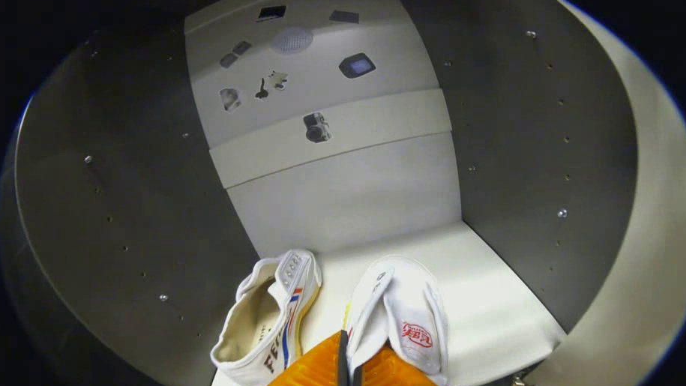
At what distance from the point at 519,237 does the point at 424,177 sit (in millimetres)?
164

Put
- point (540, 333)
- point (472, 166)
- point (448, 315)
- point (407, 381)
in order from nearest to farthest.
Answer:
point (407, 381) < point (540, 333) < point (448, 315) < point (472, 166)

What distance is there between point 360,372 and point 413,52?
1.244 ft

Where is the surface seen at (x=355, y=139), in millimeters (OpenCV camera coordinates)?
(16, -80, 311)

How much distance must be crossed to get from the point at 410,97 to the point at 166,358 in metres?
0.419

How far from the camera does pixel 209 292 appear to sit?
22.3 centimetres

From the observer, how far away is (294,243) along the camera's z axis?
36.4 centimetres

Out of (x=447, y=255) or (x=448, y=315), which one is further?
(x=447, y=255)

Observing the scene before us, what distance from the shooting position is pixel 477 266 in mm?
232

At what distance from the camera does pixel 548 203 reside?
13.8cm

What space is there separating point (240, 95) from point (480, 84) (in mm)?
293

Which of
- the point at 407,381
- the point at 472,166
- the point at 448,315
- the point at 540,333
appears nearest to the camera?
the point at 407,381

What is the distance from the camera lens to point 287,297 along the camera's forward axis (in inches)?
7.45

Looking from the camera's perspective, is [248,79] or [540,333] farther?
[248,79]

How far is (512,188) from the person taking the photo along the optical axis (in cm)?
19.1

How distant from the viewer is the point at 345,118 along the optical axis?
0.994 ft

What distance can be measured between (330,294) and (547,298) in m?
0.234

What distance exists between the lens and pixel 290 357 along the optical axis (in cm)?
14.8

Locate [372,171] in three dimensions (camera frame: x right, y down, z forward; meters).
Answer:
(0.039, -0.034, 0.324)

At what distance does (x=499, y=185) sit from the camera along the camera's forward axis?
0.706ft

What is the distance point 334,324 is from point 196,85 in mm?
412

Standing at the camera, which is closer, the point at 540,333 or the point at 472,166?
the point at 540,333

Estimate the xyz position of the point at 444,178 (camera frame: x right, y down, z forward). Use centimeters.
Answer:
(14.1, -2.7, 32.6)
